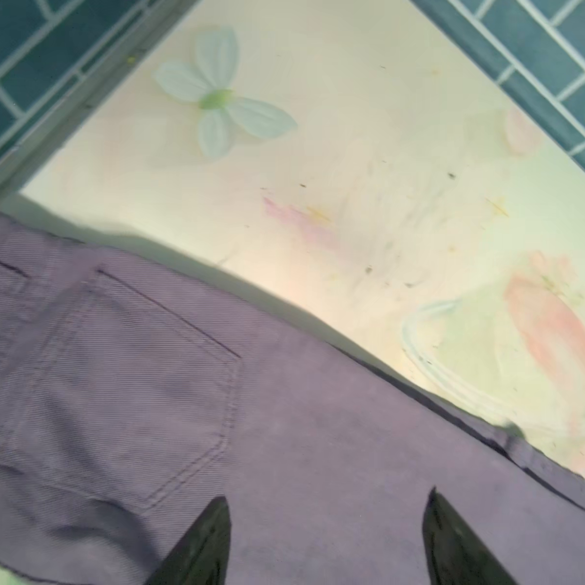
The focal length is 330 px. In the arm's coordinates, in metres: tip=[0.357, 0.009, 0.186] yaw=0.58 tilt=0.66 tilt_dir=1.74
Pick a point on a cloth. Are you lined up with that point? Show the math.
Cloth: at (89, 395)
Spot straight below the gripper: (266, 400)
Gap right in the picture ≈ -0.123 m
Gap up in the picture ≈ 0.009 m
Picture right, in the arm's axes = (cos(yaw), sin(yaw)) = (cos(0.58), sin(0.58)) = (0.836, 0.548)
Picture up, in the arm's axes = (-sin(yaw), cos(yaw)) = (-0.548, 0.836)
Move = gap right * picture right + gap up * picture up = -0.123 * (0.836, 0.548) + 0.009 * (-0.548, 0.836) = (-0.108, -0.060) m
New position = tip + move = (0.357, 0.009) + (-0.108, -0.060) = (0.249, -0.051) m
Length of the move = sqrt((-0.108)^2 + (-0.060)^2) = 0.124 m
Lined up (within 0.02 m)? 0.124 >= 0.02, so no
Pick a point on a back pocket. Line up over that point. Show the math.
Back pocket: at (121, 419)
Spot straight below the gripper: (266, 400)
Gap right in the picture ≈ -0.102 m
Gap up in the picture ≈ -0.008 m
Picture right, in the arm's axes = (cos(yaw), sin(yaw)) = (cos(0.58), sin(0.58)) = (0.836, 0.548)
Picture up, in the arm's axes = (-sin(yaw), cos(yaw)) = (-0.548, 0.836)
Move = gap right * picture right + gap up * picture up = -0.102 * (0.836, 0.548) + (-0.008) * (-0.548, 0.836) = (-0.081, -0.063) m
New position = tip + move = (0.357, 0.009) + (-0.081, -0.063) = (0.276, -0.054) m
Length of the move = sqrt((-0.081)^2 + (-0.063)^2) = 0.103 m
Lined up already (within 0.02 m)? 0.103 >= 0.02, so no
